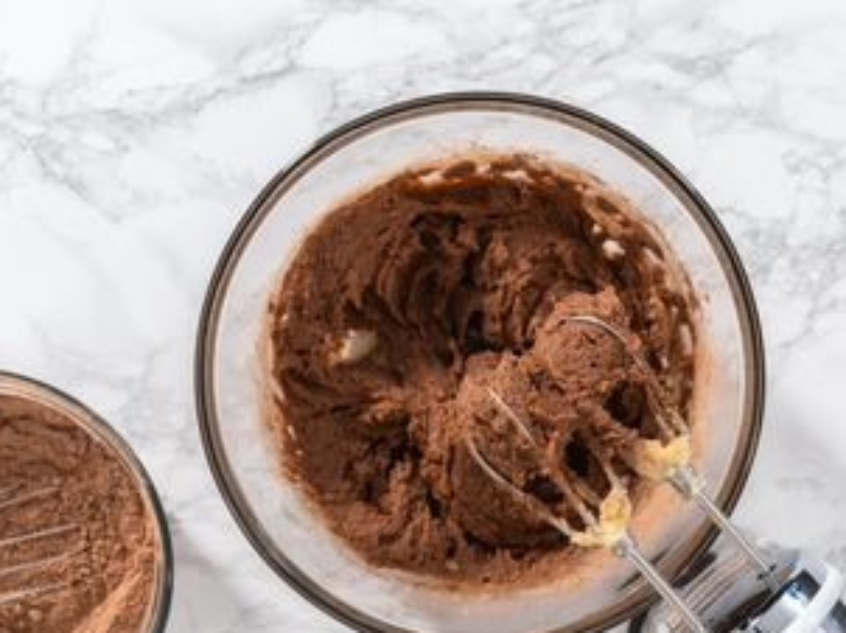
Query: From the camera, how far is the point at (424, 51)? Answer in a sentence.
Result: The point at (424, 51) sits about 115.1 centimeters away.
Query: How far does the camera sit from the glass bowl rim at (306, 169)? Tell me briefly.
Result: Close to 107.0 centimeters.
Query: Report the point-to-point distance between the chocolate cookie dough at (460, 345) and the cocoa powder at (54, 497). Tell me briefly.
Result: ~20.1 centimeters
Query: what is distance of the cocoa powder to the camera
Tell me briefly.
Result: About 112.0 centimeters.
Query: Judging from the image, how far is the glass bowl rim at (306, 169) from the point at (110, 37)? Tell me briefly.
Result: roughly 14.8 centimeters
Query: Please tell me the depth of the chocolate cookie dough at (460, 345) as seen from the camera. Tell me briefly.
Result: 110.6 centimeters.
